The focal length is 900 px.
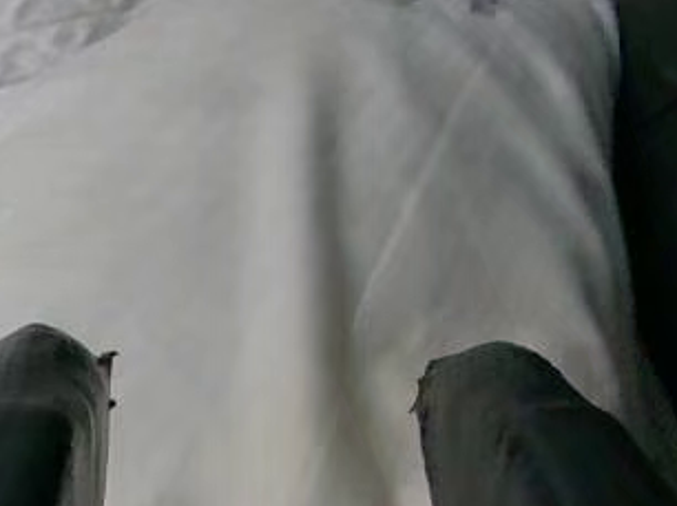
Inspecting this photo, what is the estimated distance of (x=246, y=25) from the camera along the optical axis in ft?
1.389

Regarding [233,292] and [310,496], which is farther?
[233,292]

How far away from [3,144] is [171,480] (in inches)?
6.31

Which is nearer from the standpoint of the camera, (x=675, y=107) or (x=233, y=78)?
(x=233, y=78)

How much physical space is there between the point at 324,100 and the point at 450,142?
0.176ft

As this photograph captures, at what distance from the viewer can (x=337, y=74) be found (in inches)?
15.87

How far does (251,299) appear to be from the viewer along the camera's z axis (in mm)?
282

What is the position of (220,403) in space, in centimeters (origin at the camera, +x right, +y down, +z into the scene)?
(-3.3, 4.2, 25.0)

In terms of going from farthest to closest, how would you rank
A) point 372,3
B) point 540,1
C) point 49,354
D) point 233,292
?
point 540,1, point 372,3, point 233,292, point 49,354

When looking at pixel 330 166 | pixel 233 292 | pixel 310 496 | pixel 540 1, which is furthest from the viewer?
pixel 540 1

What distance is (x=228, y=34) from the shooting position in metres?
0.413

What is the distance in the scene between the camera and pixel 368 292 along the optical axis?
28.9cm

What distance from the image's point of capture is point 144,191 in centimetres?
30.8

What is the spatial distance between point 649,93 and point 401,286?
312 millimetres

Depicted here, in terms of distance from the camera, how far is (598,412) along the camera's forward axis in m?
0.083

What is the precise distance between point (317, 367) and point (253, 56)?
18.3cm

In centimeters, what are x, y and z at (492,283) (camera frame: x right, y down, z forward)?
(4.9, 1.1, 30.6)

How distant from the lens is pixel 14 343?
0.314 ft

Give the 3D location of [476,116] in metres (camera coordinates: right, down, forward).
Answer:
(0.058, -0.058, 0.408)

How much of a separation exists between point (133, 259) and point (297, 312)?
55mm

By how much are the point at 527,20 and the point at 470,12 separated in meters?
0.036

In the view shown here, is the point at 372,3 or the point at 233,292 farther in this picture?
the point at 372,3

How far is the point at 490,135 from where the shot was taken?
39.3 cm
